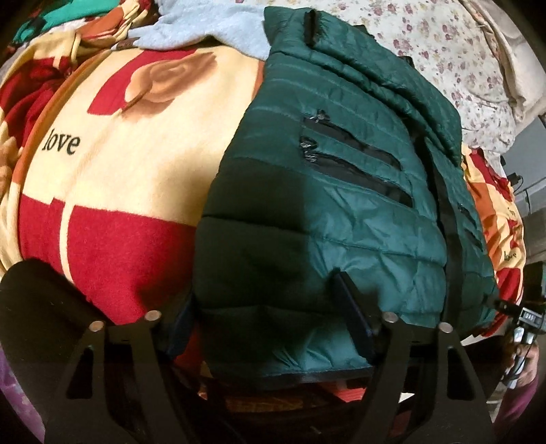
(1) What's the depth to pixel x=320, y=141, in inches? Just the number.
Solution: 5.7
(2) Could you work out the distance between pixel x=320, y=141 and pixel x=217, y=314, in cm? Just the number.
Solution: 13.3
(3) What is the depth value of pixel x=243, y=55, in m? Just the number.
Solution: 0.208
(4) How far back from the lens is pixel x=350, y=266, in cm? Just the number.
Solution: 11.6
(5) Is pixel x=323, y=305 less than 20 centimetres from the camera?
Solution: yes
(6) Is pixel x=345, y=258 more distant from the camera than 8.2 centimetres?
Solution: yes
